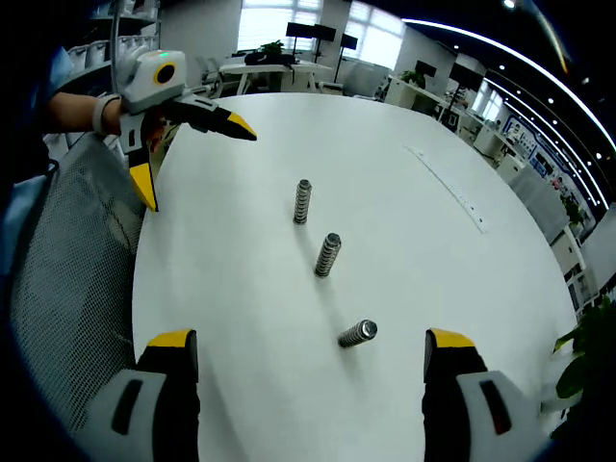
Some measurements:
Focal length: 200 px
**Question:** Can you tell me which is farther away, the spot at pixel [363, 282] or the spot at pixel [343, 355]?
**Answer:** That's the spot at pixel [363, 282].

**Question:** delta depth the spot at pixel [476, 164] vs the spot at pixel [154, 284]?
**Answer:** Roughly 39.7cm.

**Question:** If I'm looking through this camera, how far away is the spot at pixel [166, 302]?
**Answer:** Somewhere near 16.8cm.

